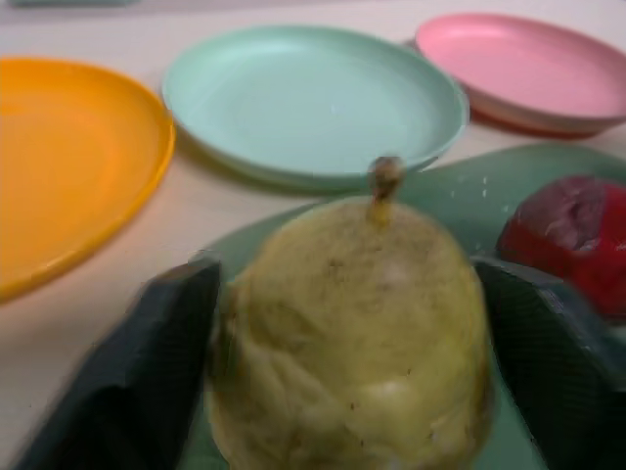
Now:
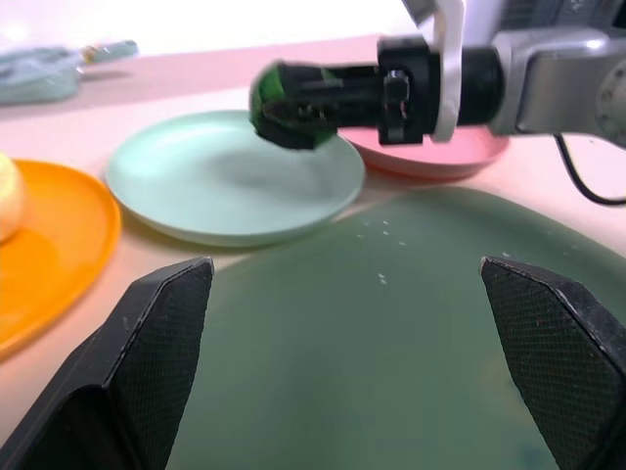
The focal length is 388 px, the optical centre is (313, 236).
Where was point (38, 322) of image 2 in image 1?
[76, 250]
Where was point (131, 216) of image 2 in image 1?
[188, 140]
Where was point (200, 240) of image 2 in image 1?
[263, 176]
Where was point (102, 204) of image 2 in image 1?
[156, 121]
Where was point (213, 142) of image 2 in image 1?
[286, 62]
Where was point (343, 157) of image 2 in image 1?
[439, 94]
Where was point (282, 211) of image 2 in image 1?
[360, 152]
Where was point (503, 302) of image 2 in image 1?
on the gripper
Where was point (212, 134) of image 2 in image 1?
[285, 53]
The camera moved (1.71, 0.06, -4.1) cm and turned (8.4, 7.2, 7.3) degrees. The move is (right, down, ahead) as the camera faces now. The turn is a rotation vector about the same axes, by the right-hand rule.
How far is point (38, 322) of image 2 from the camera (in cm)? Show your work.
In image 1: (76, 250)
Lens distortion: small
With the camera's turn undone = (76, 250) rotated by (-8.4, -7.2, -7.3) degrees = (4, 349)
Parallax in x = 4 − 38 = -34 px
Pixels from centre = 4 − 313 = -309 px
Depth = (focal length × move right − pixels from centre × move ahead) ÷ parallax = (388 × 1.71 − (-309) × (-4.1)) ÷ (-34) = (663.48 − 1266.9) ÷ (-34) = -603.42 ÷ (-34) = 17.7 cm
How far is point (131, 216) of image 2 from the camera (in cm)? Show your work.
In image 1: (188, 140)
Lens distortion: small
With the camera's turn undone = (188, 140) rotated by (-8.4, -7.2, -7.3) degrees = (127, 215)
Parallax in x = 127 − 131 = -4 px, too small to triangulate
Depth by eye ≈ 26.8 cm
